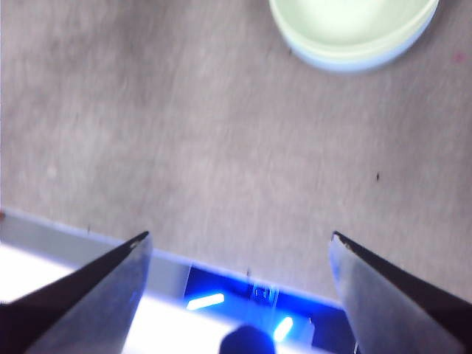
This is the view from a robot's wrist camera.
teleop check: sideways distance from claw to the point near 354,29? Reply in plain English. Something like 11.2 cm right.
Is it an upward or downward move in the gripper's image to point at the point near 354,29? Reply in plain English. Direction: up.
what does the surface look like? it's a flat grey surface with small light specks all over it.
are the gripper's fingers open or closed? open
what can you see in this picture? a pale green, rounded dish partly in view at the top of a speckled grey surface, with dark gripper fingers and a bright white and blue area at the bottom.
